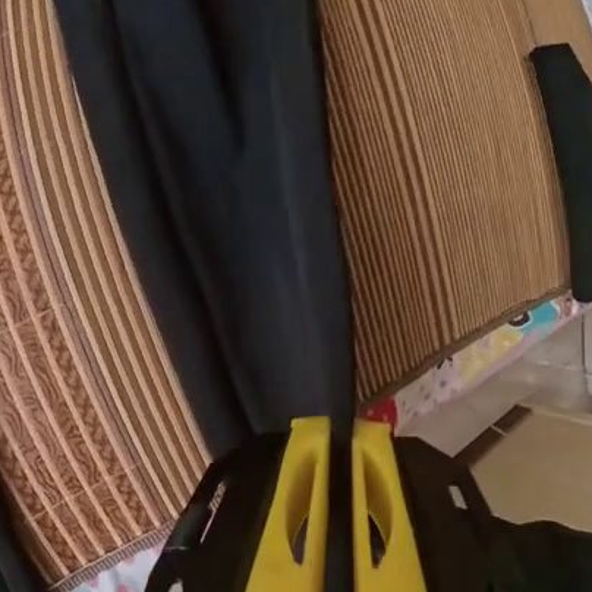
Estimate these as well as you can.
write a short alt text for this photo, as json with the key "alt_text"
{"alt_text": "a gripper at the end of a black garment laid out on a brown striped mat"}
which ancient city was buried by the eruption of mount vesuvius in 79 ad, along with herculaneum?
it was pompeii, a roman city near modern naples.
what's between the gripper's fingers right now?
the end of a long piece of black clothing is between the fingers.
What's the camera depth reading for the long black pants at 189,79 in cm? A rough figure will do.
23cm
I'd like the distance from the camera to pixel 230,359. Answer in cm. A rough figure will do.
23cm
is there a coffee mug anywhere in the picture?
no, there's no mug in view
